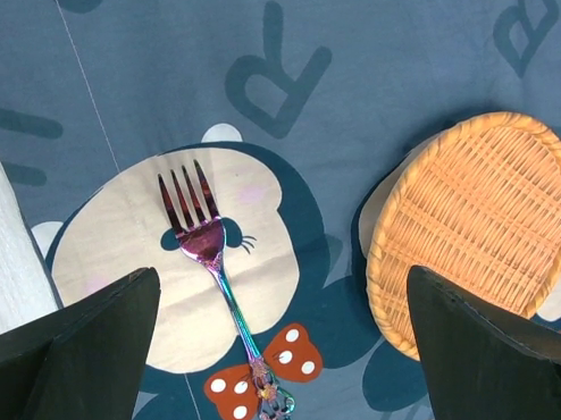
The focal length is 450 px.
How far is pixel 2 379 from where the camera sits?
0.220 feet

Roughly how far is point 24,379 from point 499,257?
1.068 ft

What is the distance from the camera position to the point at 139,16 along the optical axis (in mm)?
207

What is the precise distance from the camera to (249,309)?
0.879 ft

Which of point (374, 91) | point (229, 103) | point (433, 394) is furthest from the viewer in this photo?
point (374, 91)

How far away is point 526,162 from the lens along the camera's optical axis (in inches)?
11.94

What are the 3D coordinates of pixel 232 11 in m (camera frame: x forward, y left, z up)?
(0.221, 0.024, 0.098)

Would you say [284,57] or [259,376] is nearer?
[284,57]

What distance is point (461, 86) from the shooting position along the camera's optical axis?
281 millimetres

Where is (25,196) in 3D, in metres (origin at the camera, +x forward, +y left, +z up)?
(0.209, 0.121, 0.006)

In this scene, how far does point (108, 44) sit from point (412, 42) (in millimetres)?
168

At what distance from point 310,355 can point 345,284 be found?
0.055 m

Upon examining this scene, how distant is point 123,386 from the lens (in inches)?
4.53

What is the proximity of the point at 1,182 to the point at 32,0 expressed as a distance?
82 millimetres

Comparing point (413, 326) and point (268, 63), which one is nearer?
point (413, 326)

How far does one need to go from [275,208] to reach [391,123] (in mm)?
88

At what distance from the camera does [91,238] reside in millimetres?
225

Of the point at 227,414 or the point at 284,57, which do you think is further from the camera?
the point at 227,414

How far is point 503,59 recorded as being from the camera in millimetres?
287

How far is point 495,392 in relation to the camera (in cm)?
8.6

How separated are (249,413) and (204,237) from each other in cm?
13.0

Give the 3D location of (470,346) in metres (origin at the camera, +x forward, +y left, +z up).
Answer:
(0.097, -0.042, -0.030)

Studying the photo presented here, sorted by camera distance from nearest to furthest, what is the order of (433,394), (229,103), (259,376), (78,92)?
(433,394), (78,92), (229,103), (259,376)
